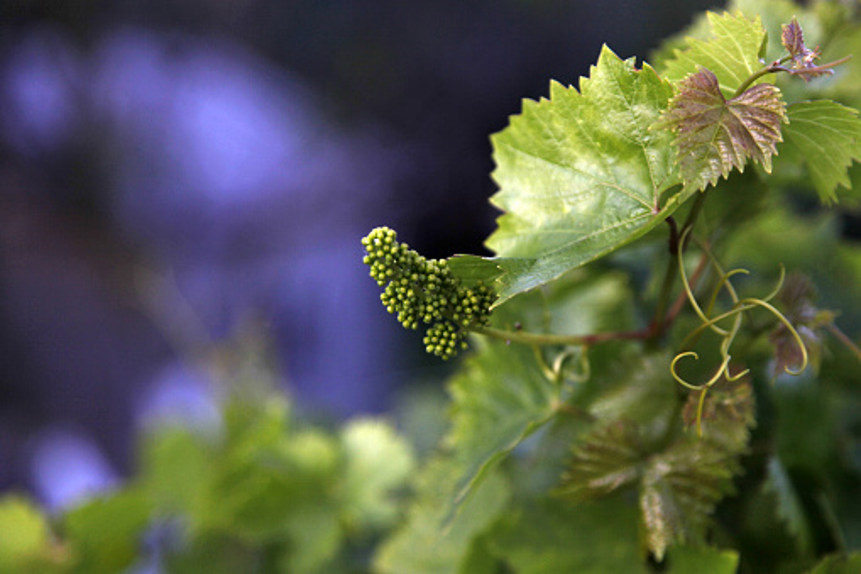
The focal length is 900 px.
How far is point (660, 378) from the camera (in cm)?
33.1
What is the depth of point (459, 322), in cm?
28.0
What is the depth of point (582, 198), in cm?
29.9
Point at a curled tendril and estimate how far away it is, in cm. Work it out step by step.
Location: (724, 331)
Opposite edges: (701, 436), (731, 270)
Size in the image = √((731 - 701)² + (436 - 270)²) = 169 px
True size ≈ 5.5 cm
Depth = focal length · true size / size in the image = 900 · 5.5 / 169 = 29.3 cm
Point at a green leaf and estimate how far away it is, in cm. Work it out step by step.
Location: (582, 173)
Opposite edges: (501, 302), (650, 68)
Size in the image = √((650 - 501)² + (302 - 68)²) = 277 px
True size ≈ 9.1 cm
Depth = focal length · true size / size in the image = 900 · 9.1 / 277 = 29.6 cm
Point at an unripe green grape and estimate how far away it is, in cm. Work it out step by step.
Location: (425, 293)
Opposite edges: (364, 237), (467, 331)
Size in the image = √((467 - 364)² + (331 - 237)²) = 139 px
True size ≈ 4.2 cm
Depth = focal length · true size / size in the image = 900 · 4.2 / 139 = 27.2 cm
